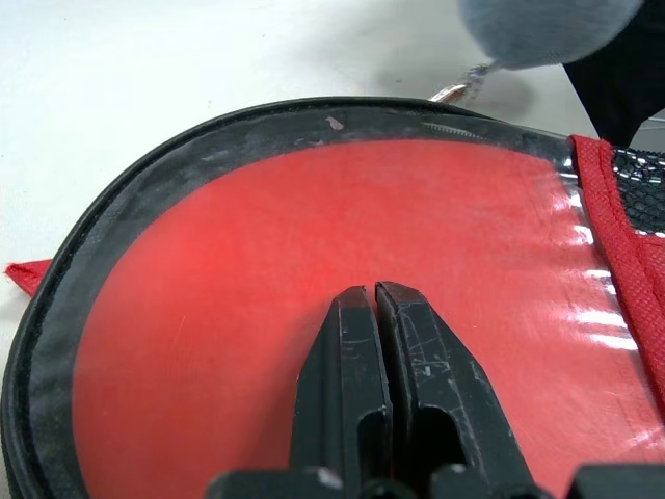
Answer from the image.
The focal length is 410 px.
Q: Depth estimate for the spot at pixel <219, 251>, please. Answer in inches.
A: Approximately 4.6 in.
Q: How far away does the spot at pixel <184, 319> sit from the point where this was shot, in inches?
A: Approximately 4.1 in.
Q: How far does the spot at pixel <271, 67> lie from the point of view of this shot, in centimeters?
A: Approximately 21.5 cm.
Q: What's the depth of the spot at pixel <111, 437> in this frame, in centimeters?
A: Approximately 8.8 cm.
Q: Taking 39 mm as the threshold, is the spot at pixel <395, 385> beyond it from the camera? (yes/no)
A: Yes.
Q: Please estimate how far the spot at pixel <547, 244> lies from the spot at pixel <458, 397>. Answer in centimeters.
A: Approximately 8.3 cm.
